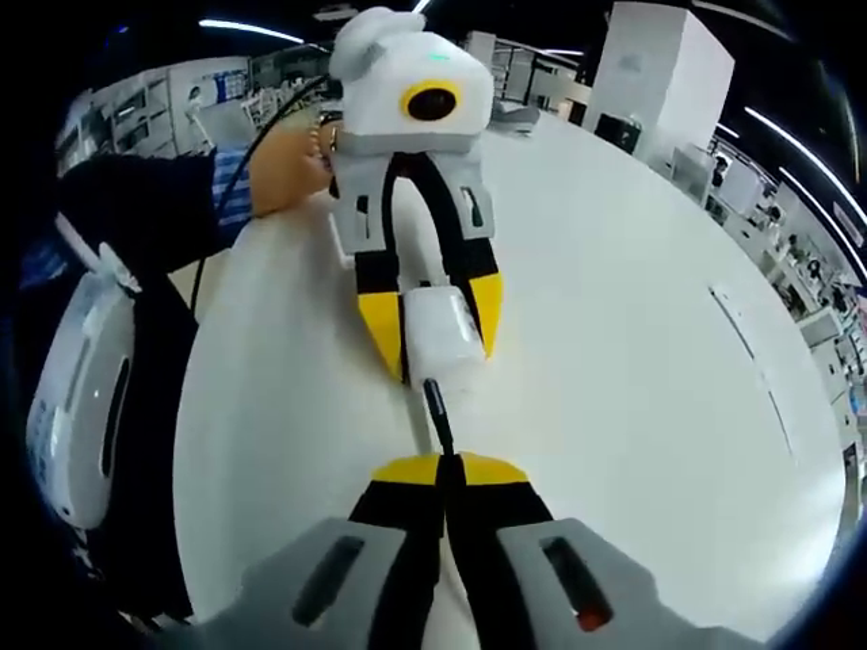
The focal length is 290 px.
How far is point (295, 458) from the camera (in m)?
0.118
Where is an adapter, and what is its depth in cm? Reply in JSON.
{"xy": [445, 332], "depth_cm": 13.9}
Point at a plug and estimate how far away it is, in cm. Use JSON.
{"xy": [436, 406], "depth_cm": 13.1}
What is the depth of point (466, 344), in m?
0.137
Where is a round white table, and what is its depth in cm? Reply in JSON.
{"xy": [637, 352], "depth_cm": 18.8}
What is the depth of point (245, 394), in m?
0.133
